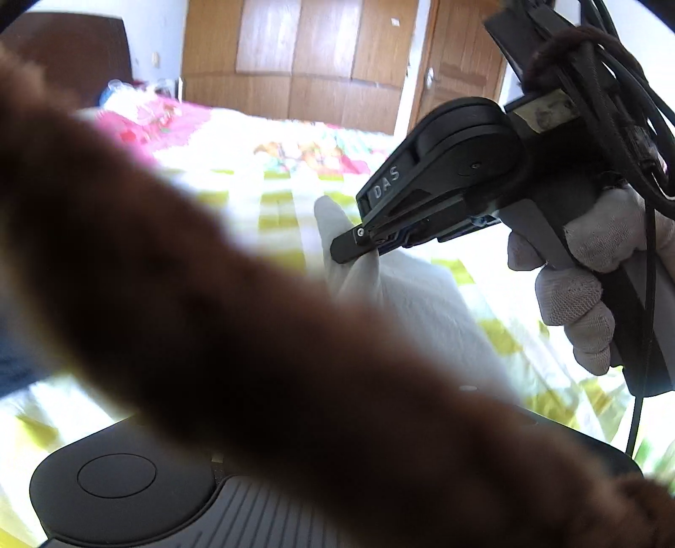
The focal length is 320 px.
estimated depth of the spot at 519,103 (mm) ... 103
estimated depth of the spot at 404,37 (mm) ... 1735
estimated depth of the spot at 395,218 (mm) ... 158
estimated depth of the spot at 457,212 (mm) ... 165
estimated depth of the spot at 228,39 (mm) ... 1607
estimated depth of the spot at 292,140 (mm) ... 850
